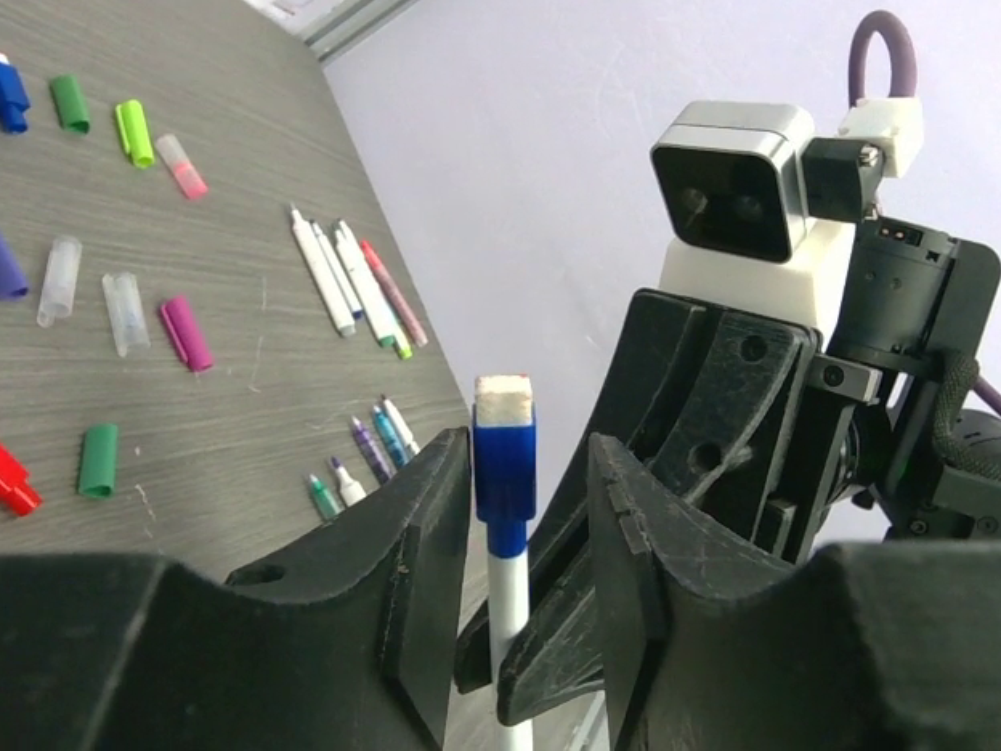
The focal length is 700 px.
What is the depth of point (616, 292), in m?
0.656
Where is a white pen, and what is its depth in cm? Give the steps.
Location: (310, 249)
Endpoints: (291, 204), (349, 334)
Apparent span = √((349 − 291)² + (334 − 204)²) = 142 px
Physical span ≈ 11.0 cm
Distance = focal length × physical span / apparent span = 700 × 11.0 / 142 = 54.2 cm
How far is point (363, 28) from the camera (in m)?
0.731
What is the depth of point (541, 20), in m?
0.681
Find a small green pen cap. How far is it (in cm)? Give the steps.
Location: (101, 437)
Endpoints: (95, 496), (101, 424)
Apparent span = √((101 − 95)² + (496 − 424)²) = 72 px
Physical span ≈ 3.1 cm
Distance = focal length × physical span / apparent span = 700 × 3.1 / 72 = 30.1 cm
